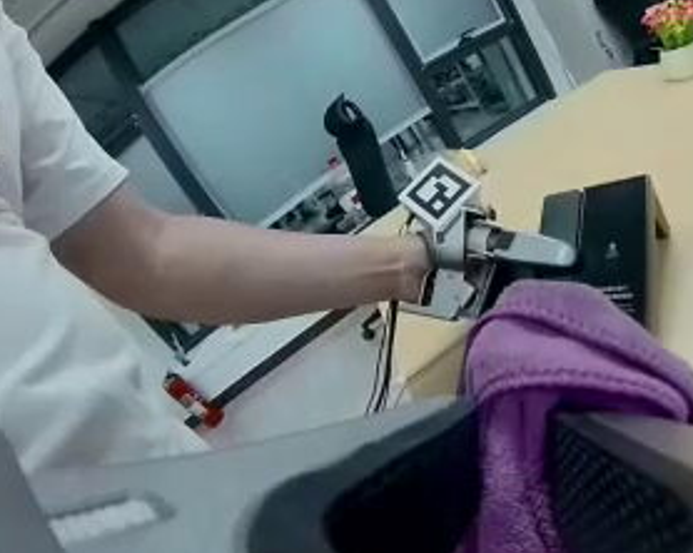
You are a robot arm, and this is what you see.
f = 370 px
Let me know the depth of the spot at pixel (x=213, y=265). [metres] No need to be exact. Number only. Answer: 0.36
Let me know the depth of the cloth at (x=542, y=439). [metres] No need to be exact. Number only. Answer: 0.09
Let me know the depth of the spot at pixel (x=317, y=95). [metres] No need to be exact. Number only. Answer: 2.42
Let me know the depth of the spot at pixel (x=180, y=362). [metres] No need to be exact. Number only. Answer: 2.67
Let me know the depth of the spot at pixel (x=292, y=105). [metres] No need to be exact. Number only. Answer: 2.43
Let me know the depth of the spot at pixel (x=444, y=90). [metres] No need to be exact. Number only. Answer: 2.44
